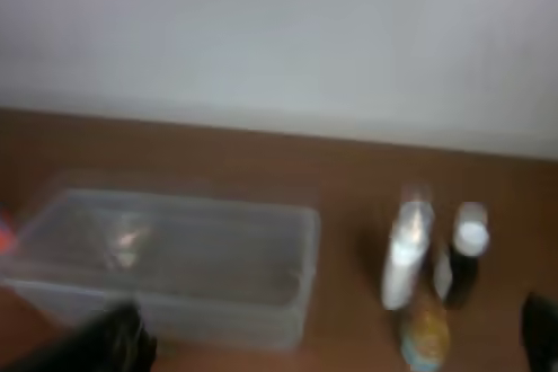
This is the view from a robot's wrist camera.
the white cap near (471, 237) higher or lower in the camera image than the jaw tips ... higher
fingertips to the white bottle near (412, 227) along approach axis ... 234mm
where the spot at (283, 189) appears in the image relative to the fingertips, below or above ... above
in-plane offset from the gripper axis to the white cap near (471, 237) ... right 154mm, down 128mm
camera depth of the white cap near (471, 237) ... 368mm
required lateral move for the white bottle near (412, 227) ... right
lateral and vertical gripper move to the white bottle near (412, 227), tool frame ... right 90mm, down 111mm
